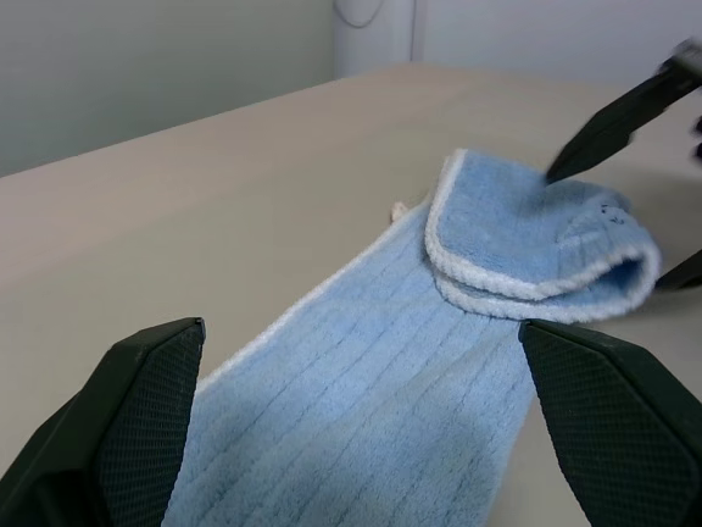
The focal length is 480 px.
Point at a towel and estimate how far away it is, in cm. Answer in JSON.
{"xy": [351, 439], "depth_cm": 16.0}
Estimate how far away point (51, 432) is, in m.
0.06
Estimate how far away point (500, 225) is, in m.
0.25
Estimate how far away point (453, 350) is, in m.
0.20
